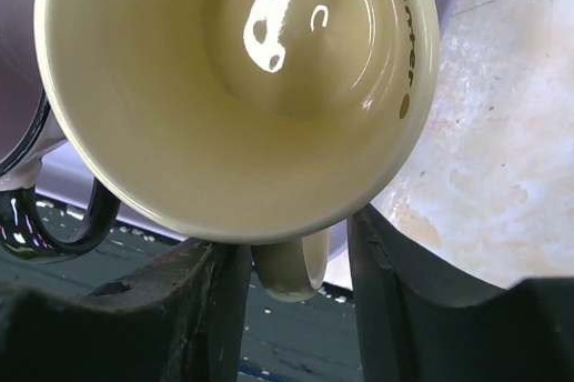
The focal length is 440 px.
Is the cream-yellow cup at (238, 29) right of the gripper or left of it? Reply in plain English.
Relative to my fingers, the cream-yellow cup at (238, 29) is on my left.
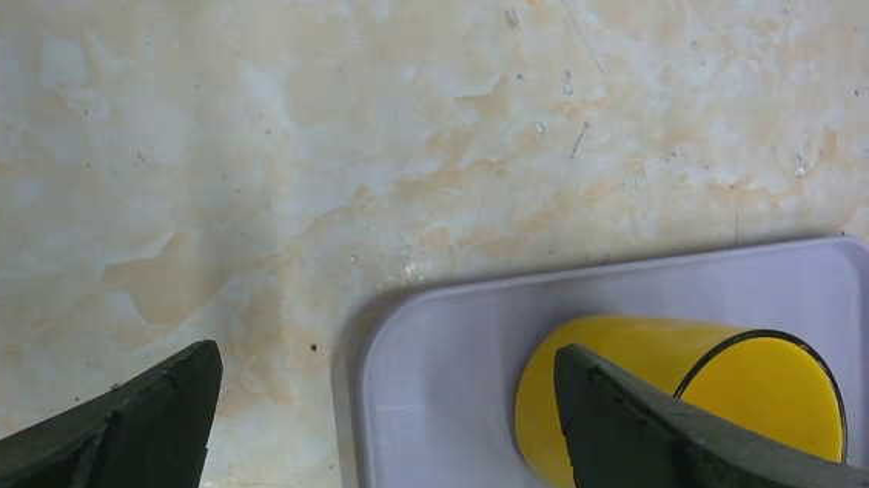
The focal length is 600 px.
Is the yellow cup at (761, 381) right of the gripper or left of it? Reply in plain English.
Relative to my fingers, the yellow cup at (761, 381) is on my right.
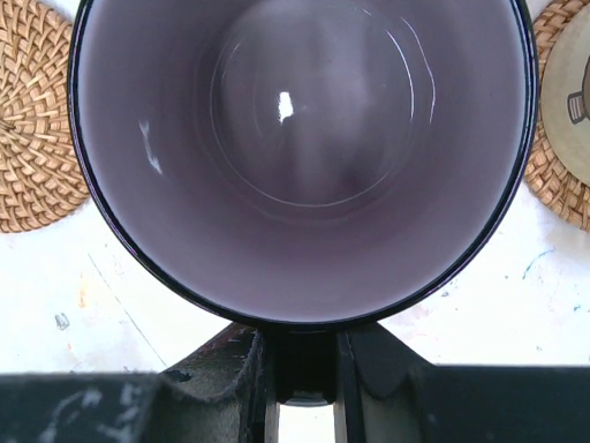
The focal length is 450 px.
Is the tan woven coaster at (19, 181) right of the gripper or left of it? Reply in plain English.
Relative to my fingers, the tan woven coaster at (19, 181) is on my left.
